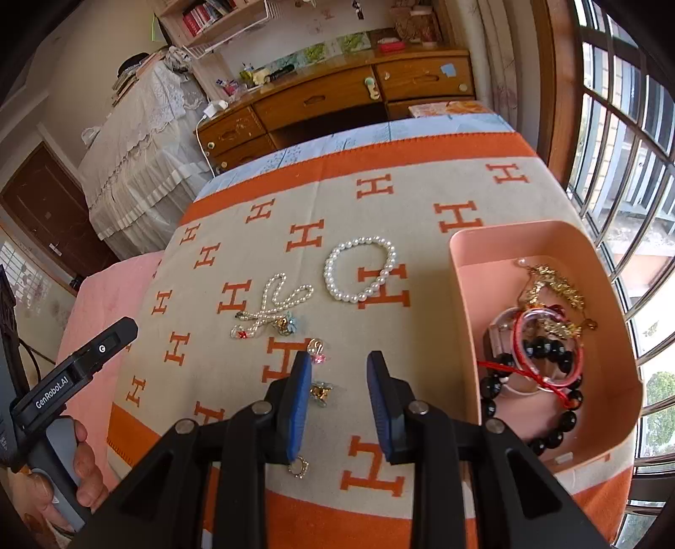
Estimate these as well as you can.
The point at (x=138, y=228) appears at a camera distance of 132 centimeters.
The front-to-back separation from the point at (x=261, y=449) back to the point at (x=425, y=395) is 11 centimeters.
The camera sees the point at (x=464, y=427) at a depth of 7 centimeters.
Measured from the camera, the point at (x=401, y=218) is 26 centimeters away.
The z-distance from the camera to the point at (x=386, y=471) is 15 centimeters.
